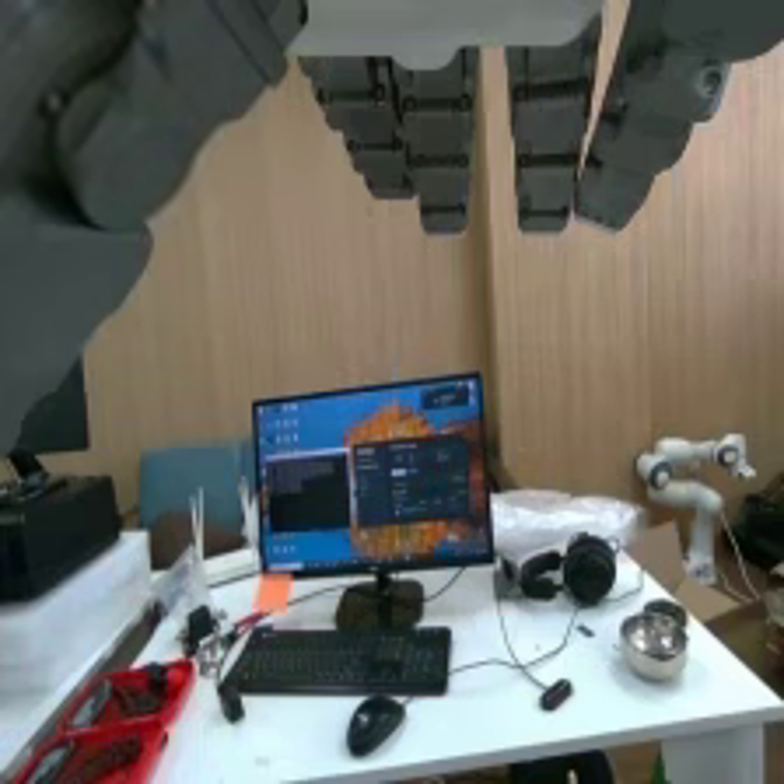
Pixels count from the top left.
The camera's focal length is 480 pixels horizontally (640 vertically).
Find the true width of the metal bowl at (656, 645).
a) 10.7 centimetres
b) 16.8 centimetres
a
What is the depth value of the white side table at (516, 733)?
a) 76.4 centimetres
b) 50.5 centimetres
a
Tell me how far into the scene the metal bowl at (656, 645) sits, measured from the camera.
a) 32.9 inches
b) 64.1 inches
a
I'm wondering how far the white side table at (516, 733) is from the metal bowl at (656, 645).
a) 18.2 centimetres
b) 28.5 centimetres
b
